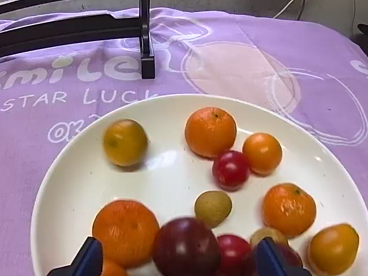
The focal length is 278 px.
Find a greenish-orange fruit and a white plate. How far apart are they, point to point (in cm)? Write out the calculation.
Greenish-orange fruit: at (125, 142), depth ~ 20.9 cm
White plate: at (170, 192), depth ~ 22.6 cm
Offset in the image plane ~ 5.1 cm
Depth offset = 22.6 - 20.9 = 1.7 cm
Straight-line distance = sqrt(offset in the image plane**2 + depth offset**2) = sqrt(5.1**2 + 1.7**2) = 5.4 cm
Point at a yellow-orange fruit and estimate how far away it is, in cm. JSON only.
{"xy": [333, 248], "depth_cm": 16.7}
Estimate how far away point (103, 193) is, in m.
0.217
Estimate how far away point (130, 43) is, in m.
0.390
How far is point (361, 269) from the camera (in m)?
0.167
